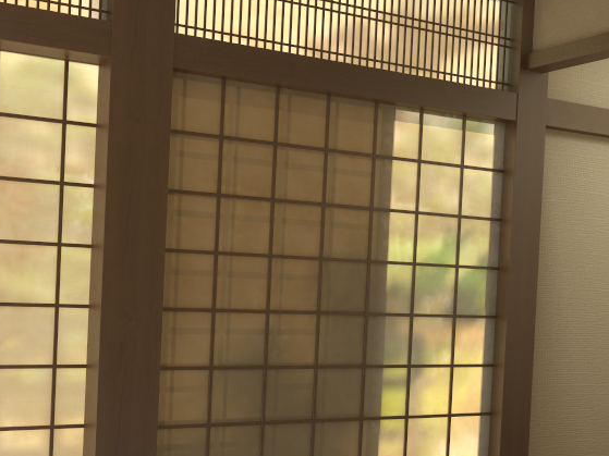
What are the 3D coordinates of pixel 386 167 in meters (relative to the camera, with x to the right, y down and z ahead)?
(0.39, -0.29, 4.62)

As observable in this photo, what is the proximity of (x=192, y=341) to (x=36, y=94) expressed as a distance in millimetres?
1186

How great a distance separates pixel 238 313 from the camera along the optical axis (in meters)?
4.27

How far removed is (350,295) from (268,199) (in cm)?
60

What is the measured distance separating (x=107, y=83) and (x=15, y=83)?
0.36m

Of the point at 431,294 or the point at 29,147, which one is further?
the point at 431,294

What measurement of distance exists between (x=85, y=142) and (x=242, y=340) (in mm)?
1065

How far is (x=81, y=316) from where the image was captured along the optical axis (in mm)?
4080

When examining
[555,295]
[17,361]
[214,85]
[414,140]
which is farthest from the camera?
[555,295]

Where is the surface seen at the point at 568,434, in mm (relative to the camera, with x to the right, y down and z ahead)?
(1426, 1119, 5081)

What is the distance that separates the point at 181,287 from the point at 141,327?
270mm

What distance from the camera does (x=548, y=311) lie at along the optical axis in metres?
5.03

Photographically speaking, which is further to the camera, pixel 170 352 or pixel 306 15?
pixel 306 15

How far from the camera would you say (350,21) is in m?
4.54

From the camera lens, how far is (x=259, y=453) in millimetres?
4296

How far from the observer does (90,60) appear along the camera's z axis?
4.05m

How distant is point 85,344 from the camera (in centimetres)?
408

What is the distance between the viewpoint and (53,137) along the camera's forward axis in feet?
13.3

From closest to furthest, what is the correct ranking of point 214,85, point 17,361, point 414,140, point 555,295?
1. point 17,361
2. point 214,85
3. point 414,140
4. point 555,295

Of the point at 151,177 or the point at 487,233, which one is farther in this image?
the point at 487,233

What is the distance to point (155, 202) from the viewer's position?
4.02m

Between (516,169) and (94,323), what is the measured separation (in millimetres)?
2220

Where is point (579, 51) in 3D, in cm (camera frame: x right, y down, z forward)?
(129, -83, 453)
